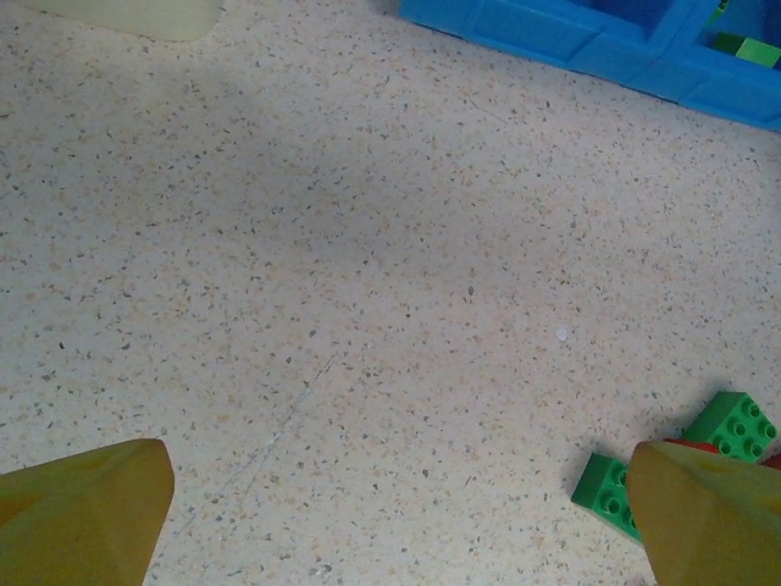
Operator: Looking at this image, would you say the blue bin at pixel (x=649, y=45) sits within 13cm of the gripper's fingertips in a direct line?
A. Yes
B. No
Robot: B
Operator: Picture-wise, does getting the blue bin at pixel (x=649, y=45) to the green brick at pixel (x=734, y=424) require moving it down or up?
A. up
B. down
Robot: B
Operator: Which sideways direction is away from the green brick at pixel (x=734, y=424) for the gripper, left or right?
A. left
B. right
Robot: A
